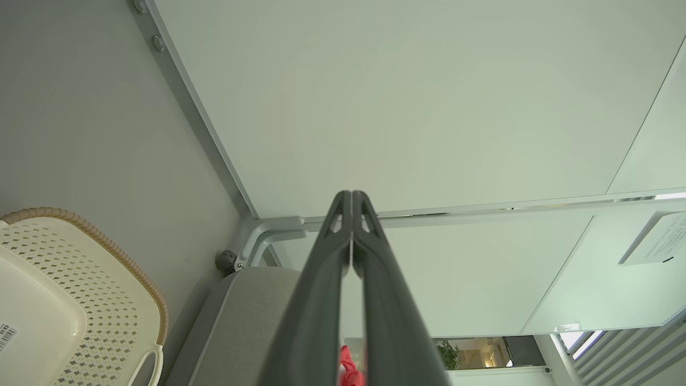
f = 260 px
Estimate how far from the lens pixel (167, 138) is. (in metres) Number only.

0.637

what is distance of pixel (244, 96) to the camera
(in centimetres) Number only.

64.1

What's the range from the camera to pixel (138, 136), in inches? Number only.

21.9

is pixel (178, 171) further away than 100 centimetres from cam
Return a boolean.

false

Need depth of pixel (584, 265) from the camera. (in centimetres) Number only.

97.9

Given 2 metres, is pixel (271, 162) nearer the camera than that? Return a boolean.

true

